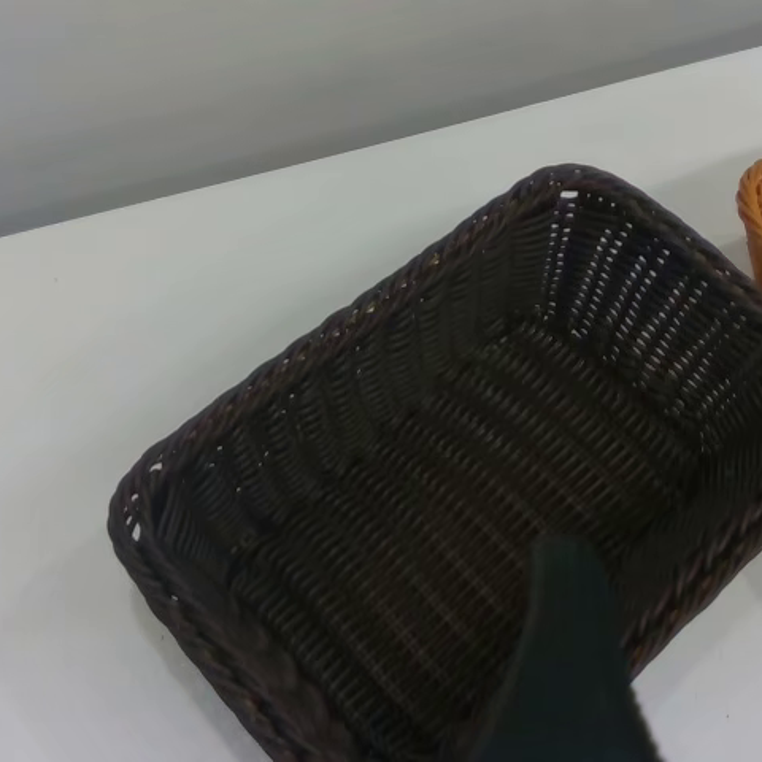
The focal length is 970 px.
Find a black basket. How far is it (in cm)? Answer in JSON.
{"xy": [467, 477], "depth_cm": 51.2}
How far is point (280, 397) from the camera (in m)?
0.428
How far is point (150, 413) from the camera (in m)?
0.547
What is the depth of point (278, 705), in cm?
36.0
